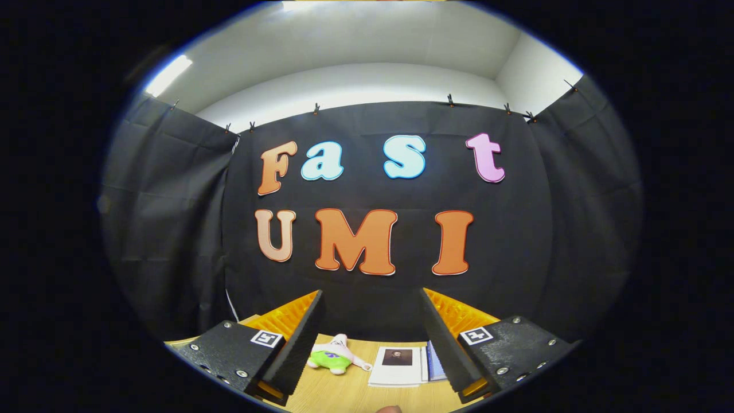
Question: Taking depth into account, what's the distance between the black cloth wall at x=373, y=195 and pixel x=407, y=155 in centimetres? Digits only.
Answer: 27.9

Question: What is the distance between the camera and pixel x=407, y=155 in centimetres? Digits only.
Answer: 85.3

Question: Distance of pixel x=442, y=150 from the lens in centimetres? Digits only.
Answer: 83.8

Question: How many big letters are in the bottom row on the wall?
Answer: Three letters.

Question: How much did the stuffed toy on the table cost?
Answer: I can't tell the toy's price from the photo.

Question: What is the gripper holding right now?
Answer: Nothing, it's empty.

